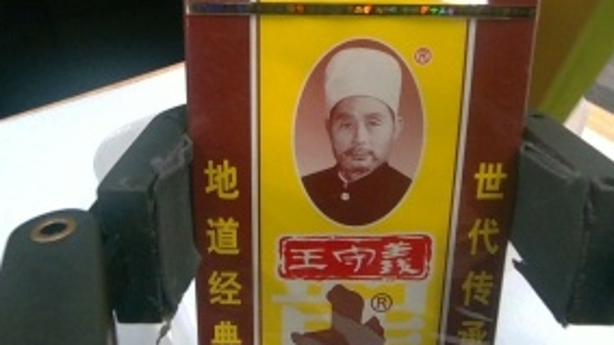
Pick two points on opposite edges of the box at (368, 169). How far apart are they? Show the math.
True size ~ 5.7 cm
Edge pixels: (194, 169), (515, 169)
Size in the image = 515 - 194 = 321 px
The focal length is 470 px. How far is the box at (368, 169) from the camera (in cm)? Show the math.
Distance from the camera = focal length * true size / size in the image = 470 * 5.7 / 321 = 8.3 cm
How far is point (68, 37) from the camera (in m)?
1.15
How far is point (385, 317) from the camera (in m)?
0.09
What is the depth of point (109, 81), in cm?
126.2
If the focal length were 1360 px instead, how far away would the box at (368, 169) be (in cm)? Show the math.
Distance from the camera = focal length * true size / size in the image = 1360 * 5.7 / 321 = 24.1 cm
